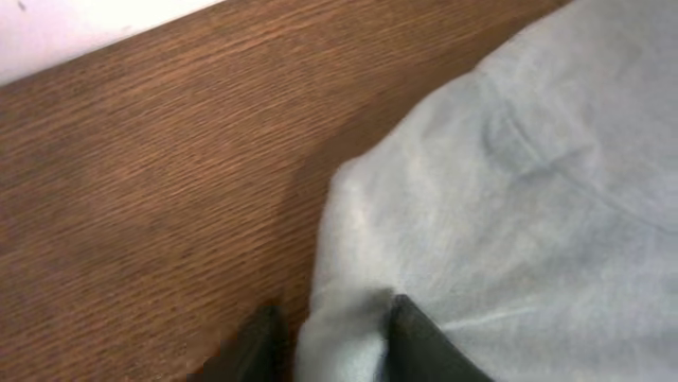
I need to know: is the surface at (527, 34) nearer the camera than the surface at (267, 329) is? Yes or no? No
Could you estimate how far the surface at (85, 81) is from the camera? (Unit: centimetres) Just the number. 12.7
Find the depth of the surface at (529, 66). (Unit: centimetres) Just the number. 12.1
depth of the surface at (328, 22) relative to the surface at (653, 218), how much more
(Unit: centimetres) Just the number. 2.6
